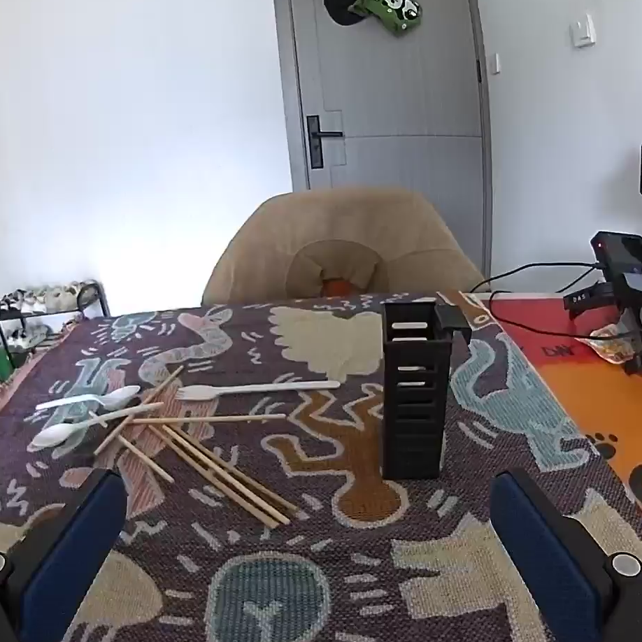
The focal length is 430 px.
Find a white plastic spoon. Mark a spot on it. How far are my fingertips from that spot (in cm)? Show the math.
Where the fingertips would meet: pixel (310, 468), depth ≈ 12.9 cm
White plastic spoon: pixel (193, 393), depth ≈ 46.8 cm
Ahead = object depth − fingertip depth = 46.8 − 12.9 = 33.9 cm
Right of the fingertips ≈ -12.7 cm
Down from the fingertips ≈ 1.3 cm
Straight-line distance = √(ahead² + right² + down²) = √(33.9² + (-12.7)² + 1.3²) = 36.2 cm
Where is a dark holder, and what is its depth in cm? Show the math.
Position in the image: (422, 326)
Edge pixels: (426, 302), (426, 479)
Size in pixels = 479 − 302 = 177 px
Physical size ≈ 14.0 cm
Depth = focal length × physical size / size in pixels = 430 × 14.0 / 177 = 34.0 cm
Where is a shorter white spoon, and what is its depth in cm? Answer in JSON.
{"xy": [115, 399], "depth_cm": 45.8}
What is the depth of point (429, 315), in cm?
32.8
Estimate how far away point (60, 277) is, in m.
2.00
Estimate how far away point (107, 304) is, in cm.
206.0
